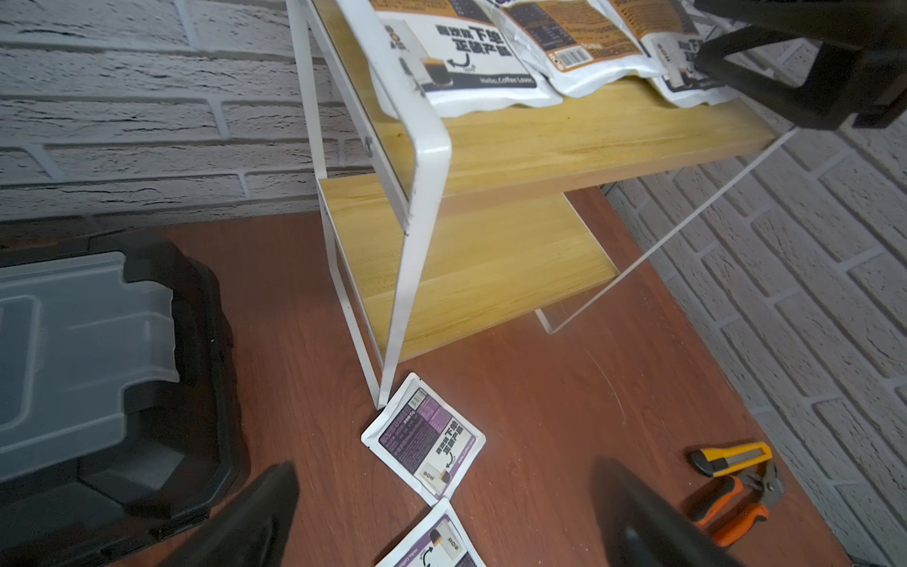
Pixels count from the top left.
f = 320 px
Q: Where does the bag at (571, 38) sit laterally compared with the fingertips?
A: Right by 0.069 meters
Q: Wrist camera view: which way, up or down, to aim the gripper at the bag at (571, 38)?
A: Up
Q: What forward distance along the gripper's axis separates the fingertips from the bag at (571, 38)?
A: Approximately 0.153 meters
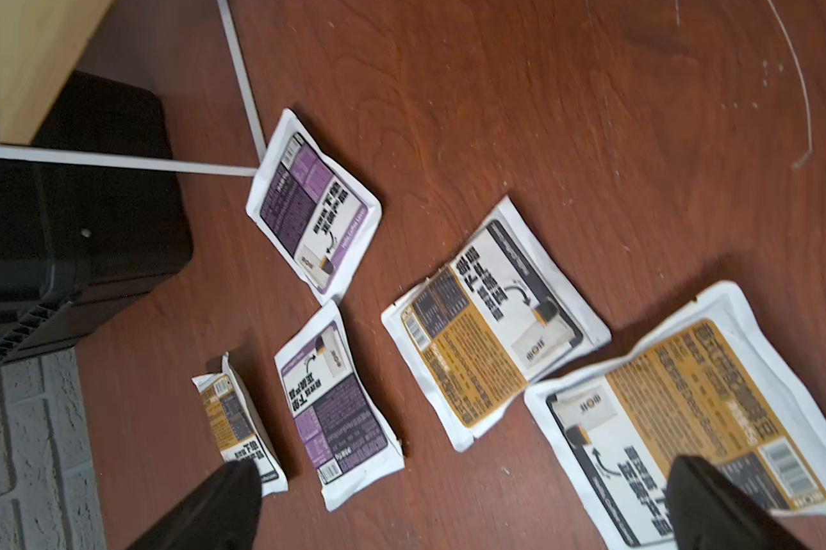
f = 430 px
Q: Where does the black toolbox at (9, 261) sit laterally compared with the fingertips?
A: Left by 0.343 meters
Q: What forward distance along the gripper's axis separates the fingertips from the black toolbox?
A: Approximately 0.215 meters
